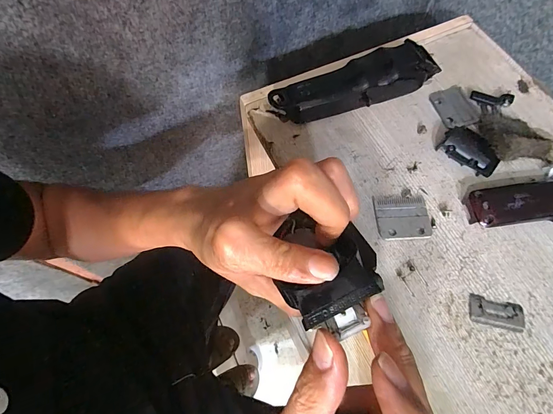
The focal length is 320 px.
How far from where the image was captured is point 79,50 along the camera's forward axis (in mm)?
346

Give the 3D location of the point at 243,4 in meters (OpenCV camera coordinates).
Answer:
(-0.041, -0.248, 0.388)

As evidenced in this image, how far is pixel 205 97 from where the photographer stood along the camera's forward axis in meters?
0.49

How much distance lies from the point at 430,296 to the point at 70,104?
1.470 feet

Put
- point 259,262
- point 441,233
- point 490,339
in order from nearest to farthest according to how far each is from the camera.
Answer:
point 259,262 → point 490,339 → point 441,233

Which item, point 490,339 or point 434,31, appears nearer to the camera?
point 490,339

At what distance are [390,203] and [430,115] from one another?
0.376 feet

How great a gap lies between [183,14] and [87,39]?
10.8 cm

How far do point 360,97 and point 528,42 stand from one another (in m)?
0.23

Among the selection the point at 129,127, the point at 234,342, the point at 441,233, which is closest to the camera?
the point at 441,233

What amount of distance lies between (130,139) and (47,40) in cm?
17.7

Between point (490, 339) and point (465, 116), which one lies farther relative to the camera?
point (465, 116)

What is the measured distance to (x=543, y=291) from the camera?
259mm

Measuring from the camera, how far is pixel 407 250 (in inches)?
10.77

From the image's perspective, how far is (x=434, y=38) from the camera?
37.0cm

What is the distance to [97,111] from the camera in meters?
0.42

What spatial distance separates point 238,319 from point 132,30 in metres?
0.94

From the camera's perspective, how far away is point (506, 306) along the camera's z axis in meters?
0.25

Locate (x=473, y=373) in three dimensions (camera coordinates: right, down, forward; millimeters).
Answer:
(146, 123, 236)

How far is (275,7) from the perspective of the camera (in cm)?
41.3

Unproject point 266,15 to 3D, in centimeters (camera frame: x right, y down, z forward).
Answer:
(-1.3, -25.2, 41.7)

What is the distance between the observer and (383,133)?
1.058 ft

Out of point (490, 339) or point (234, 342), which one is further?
point (234, 342)
